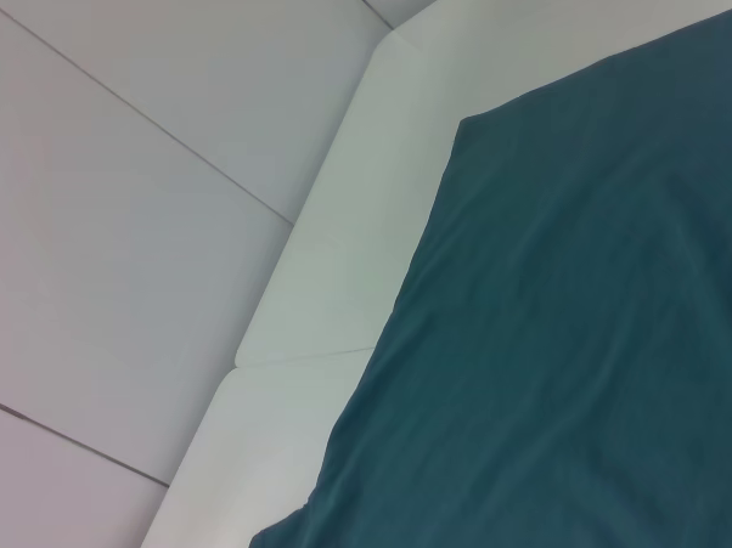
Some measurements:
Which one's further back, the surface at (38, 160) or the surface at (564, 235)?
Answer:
The surface at (38, 160).
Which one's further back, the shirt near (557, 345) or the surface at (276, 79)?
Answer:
The surface at (276, 79).
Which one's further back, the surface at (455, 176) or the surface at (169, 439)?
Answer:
The surface at (169, 439).
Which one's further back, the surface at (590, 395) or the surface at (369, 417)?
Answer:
The surface at (369, 417).
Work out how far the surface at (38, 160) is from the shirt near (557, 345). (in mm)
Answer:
616 millimeters.
